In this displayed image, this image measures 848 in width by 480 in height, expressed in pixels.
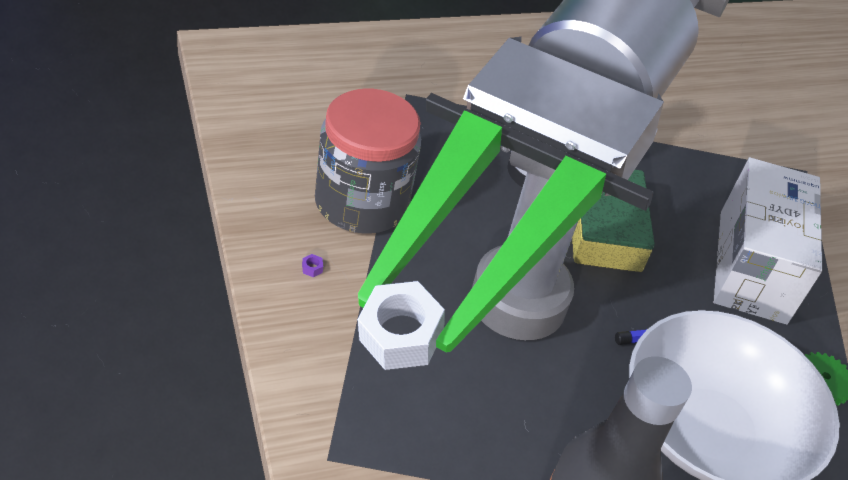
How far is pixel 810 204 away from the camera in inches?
34.05

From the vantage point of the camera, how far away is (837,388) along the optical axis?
814 millimetres

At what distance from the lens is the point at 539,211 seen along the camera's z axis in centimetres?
46.4

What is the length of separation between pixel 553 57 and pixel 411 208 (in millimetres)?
117

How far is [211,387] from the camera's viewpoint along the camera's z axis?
180.1 cm

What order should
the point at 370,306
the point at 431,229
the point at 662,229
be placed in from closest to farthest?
the point at 370,306 → the point at 431,229 → the point at 662,229

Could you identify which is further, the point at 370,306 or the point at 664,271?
the point at 664,271

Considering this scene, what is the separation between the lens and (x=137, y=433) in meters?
1.719

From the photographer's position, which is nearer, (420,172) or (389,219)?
(389,219)

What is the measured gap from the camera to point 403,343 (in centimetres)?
41.9

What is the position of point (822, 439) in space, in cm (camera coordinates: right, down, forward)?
(29.2, 14.6, 74.6)

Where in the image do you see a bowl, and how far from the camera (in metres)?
[743,400], 0.796 metres

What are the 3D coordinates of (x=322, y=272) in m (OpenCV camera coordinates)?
(-0.083, 0.026, 0.828)

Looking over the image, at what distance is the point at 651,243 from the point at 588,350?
11.3cm

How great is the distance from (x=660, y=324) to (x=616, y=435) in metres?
0.269

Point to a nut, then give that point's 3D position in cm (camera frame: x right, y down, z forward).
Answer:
[314, 261], at (-9.0, 1.8, 83.1)

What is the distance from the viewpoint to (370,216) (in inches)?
33.19

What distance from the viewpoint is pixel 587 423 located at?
76.5cm

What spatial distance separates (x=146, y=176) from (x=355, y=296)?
1.426 metres
